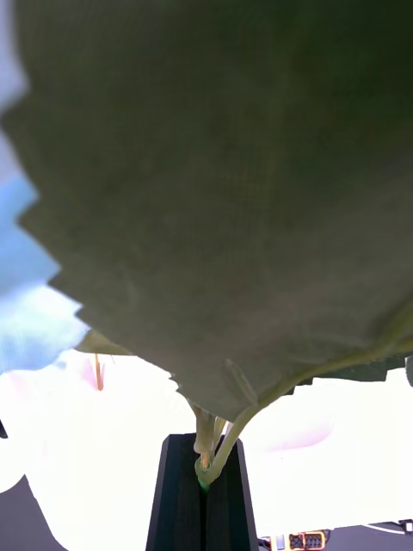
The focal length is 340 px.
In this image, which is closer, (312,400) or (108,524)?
(312,400)

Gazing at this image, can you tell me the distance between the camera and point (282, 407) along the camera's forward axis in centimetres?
37.0

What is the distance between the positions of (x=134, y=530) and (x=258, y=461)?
7.71 inches

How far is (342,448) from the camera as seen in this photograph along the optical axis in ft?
1.217

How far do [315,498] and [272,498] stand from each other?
4.9cm

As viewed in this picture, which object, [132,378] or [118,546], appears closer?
[132,378]

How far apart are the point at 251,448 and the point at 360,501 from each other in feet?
0.458

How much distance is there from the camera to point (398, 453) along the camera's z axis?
36.5 centimetres

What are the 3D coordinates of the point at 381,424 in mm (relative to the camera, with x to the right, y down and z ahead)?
(190, 160, 359)

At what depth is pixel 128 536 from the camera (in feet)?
1.420

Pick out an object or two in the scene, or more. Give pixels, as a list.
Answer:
- broad dark leaf [214,172]

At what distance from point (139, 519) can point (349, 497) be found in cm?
25.9

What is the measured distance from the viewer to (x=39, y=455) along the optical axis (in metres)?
0.426

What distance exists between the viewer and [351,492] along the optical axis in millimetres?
382

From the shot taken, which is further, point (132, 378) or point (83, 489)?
point (83, 489)

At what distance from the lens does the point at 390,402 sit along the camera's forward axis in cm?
35.2

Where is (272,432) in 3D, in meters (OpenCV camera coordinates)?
(0.076, 0.176, 0.377)

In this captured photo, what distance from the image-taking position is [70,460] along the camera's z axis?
1.374 feet
